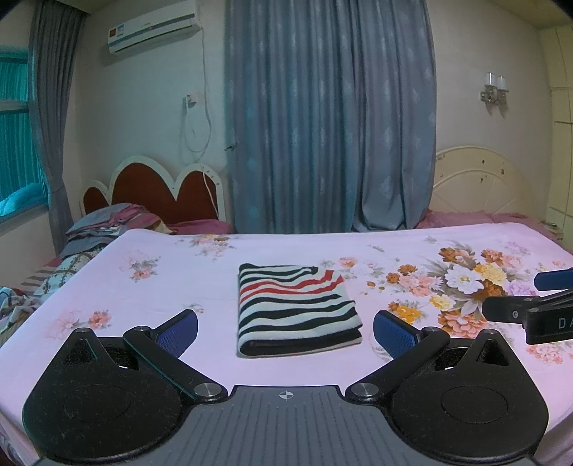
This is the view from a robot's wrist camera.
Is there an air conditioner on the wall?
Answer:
Yes, a white air conditioner is mounted high on the wall.
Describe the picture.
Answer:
A black gripper faces a folded striped cloth on a floral sheet, with headboards, blue-grey curtains and an air conditioner behind.
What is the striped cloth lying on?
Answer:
It is lying on a pale pink sheet with a floral print.
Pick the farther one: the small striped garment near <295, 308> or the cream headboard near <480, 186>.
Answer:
the cream headboard
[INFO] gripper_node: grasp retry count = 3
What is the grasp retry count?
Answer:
3 retries
